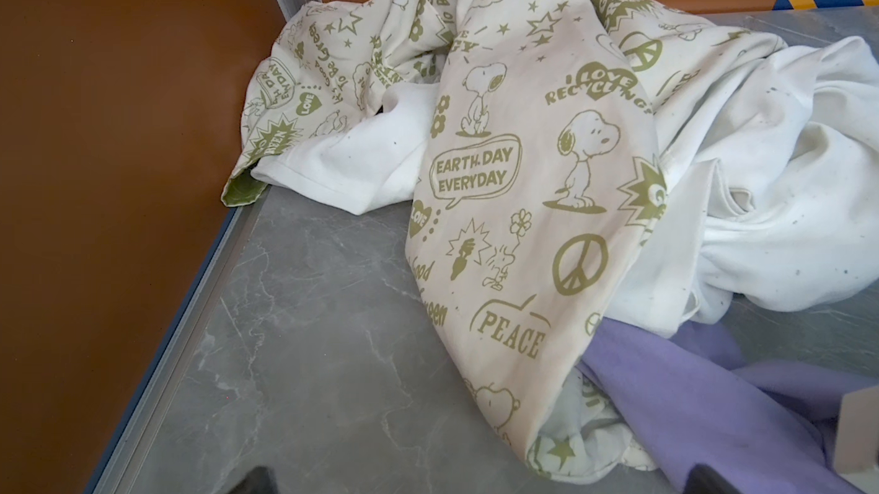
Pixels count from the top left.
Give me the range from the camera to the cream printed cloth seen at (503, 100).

26.3 centimeters

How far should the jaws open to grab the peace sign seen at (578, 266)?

2.8 centimeters

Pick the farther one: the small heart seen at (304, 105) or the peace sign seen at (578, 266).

The small heart

